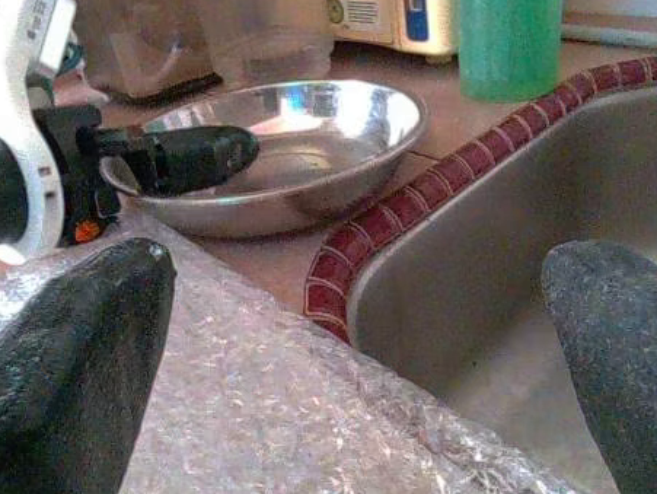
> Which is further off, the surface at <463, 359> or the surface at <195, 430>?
The surface at <463, 359>
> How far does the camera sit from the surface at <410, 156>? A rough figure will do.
About 31 cm
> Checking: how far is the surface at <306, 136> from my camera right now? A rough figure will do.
About 36 cm
